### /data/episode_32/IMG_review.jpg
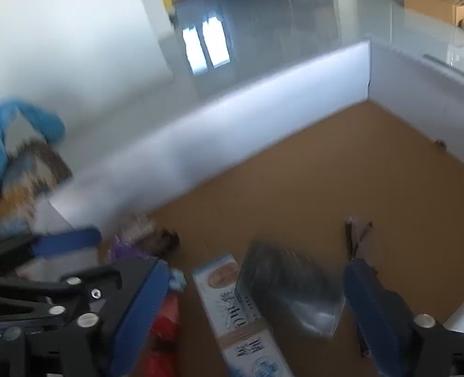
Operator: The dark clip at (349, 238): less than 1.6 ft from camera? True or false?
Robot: true
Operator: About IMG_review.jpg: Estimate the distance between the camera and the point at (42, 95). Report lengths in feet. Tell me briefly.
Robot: The point at (42, 95) sits 4.9 ft from the camera.
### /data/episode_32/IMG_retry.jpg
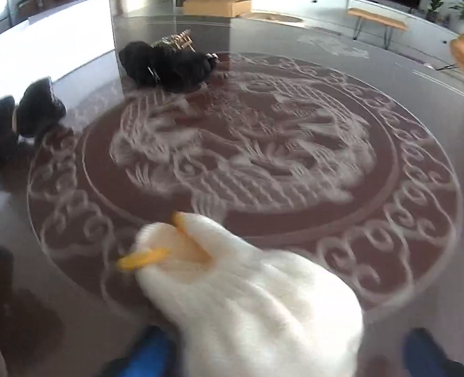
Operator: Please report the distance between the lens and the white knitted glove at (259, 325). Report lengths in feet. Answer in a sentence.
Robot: The distance from the camera to the white knitted glove at (259, 325) is 0.3 ft.
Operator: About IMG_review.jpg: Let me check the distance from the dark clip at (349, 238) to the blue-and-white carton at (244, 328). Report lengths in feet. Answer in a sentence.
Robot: A straight line from the dark clip at (349, 238) to the blue-and-white carton at (244, 328) would be 0.4 ft long.
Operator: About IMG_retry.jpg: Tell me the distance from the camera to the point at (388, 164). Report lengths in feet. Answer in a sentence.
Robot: Along the camera's viewing axis, the point at (388, 164) is 0.6 ft out.
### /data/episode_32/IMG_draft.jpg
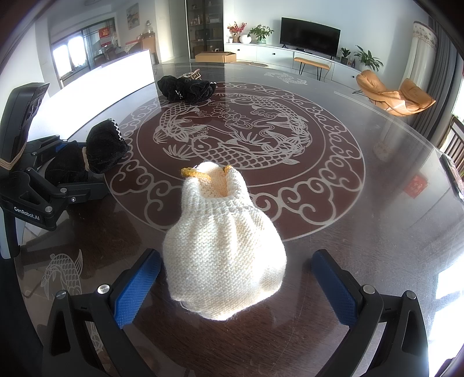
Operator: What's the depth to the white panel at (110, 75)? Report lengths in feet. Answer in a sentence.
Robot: Measured from the camera, the white panel at (110, 75) is 0.8 ft away.
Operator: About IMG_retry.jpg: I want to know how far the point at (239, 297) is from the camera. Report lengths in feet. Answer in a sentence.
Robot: Along the camera's viewing axis, the point at (239, 297) is 0.3 ft out.
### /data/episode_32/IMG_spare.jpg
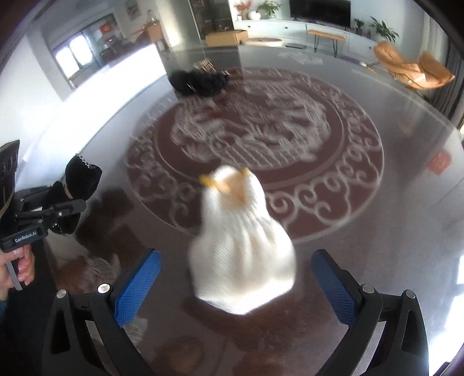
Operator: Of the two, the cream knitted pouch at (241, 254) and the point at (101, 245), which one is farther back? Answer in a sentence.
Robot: Of the cream knitted pouch at (241, 254) and the point at (101, 245), the camera is farther from the point at (101, 245).
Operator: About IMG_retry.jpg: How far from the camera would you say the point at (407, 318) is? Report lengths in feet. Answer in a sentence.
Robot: From where the picture was taken, the point at (407, 318) is about 0.4 ft away.
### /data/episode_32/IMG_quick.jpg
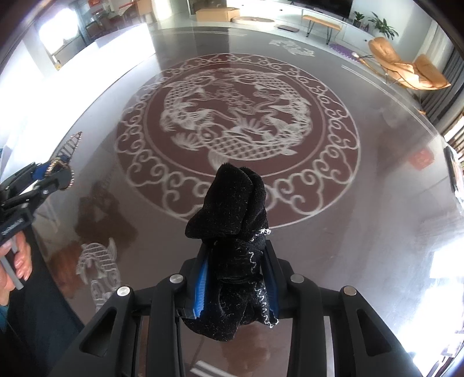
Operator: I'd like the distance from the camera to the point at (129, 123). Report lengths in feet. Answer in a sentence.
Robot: The camera sees the point at (129, 123) at a depth of 0.9 ft.
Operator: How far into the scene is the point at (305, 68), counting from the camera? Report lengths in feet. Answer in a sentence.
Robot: Measured from the camera, the point at (305, 68) is 1.0 ft away.
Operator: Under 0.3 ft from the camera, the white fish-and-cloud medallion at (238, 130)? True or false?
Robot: false
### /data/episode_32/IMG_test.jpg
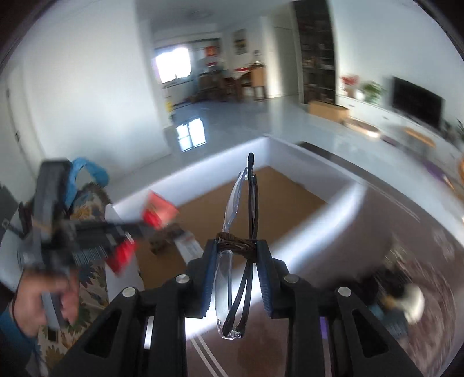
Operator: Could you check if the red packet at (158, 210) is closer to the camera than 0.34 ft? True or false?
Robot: false
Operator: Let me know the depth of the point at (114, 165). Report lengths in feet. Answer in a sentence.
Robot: The camera is separated from the point at (114, 165) by 5.4 ft.
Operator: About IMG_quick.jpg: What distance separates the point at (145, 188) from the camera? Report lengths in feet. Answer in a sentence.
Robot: The range from the camera to the point at (145, 188) is 0.7 ft.
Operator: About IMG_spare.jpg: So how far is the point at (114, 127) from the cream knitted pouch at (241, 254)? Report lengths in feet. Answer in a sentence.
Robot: The point at (114, 127) and the cream knitted pouch at (241, 254) are 1.1 ft apart.
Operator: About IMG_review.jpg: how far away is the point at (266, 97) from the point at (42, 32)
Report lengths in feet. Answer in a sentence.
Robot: The Euclidean distance from the point at (42, 32) to the point at (266, 97) measures 5.5 ft.
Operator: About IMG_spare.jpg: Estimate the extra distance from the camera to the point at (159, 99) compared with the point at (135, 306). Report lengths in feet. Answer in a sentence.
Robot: The distance from the camera to the point at (159, 99) minus the distance to the point at (135, 306) comes out to 0.7 ft.
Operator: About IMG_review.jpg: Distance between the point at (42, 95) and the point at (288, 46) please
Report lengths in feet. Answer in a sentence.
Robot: From the point at (42, 95) to the point at (288, 46) it is 5.8 ft.
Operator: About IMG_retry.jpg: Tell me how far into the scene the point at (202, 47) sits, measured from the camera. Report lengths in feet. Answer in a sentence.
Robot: The camera is separated from the point at (202, 47) by 1.2 ft.
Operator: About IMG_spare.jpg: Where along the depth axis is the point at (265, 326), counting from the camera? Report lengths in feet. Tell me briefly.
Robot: The camera depth at the point at (265, 326) is 0.3 ft.
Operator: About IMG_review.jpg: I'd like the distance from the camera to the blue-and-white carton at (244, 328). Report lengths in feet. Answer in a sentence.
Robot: The blue-and-white carton at (244, 328) appears at a camera distance of 0.7 ft.
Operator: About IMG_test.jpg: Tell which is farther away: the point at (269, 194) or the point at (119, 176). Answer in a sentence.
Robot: Of the point at (269, 194) and the point at (119, 176), the camera is farther from the point at (119, 176).
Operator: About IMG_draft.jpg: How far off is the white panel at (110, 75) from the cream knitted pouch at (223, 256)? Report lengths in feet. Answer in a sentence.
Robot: A straight line from the cream knitted pouch at (223, 256) to the white panel at (110, 75) would be 1.4 ft long.
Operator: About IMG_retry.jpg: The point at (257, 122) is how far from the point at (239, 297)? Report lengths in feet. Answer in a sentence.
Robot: The Euclidean distance from the point at (239, 297) to the point at (257, 122) measures 0.5 ft.
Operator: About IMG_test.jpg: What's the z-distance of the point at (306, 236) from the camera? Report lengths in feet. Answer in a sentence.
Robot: The z-distance from the camera to the point at (306, 236) is 0.8 ft.
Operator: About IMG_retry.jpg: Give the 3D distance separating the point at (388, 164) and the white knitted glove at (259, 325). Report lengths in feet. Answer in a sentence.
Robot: The straight-line distance between the point at (388, 164) and the white knitted glove at (259, 325) is 0.5 ft.
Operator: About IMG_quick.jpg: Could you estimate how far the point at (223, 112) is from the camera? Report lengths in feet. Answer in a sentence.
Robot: From the lens, the point at (223, 112) is about 0.8 ft away.
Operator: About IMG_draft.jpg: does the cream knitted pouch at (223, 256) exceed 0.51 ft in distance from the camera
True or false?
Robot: false
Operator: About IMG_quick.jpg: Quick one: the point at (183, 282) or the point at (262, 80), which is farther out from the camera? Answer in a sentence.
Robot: As for the point at (262, 80) and the point at (183, 282), the farther away is the point at (262, 80).
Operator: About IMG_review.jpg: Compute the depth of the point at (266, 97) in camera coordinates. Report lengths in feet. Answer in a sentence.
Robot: The estimated depth of the point at (266, 97) from the camera is 1.0 ft.
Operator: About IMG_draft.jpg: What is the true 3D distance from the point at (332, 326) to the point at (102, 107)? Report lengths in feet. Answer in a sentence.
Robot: A string stretched from the point at (332, 326) to the point at (102, 107) would measure 1.6 ft.
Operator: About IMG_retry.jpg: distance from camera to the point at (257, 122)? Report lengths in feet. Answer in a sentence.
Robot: The point at (257, 122) appears at a camera distance of 0.7 ft.
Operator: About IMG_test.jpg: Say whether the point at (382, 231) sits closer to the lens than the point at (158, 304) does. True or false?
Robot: false
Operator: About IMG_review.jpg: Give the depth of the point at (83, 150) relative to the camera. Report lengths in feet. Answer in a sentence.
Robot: The distance from the camera to the point at (83, 150) is 5.5 ft.
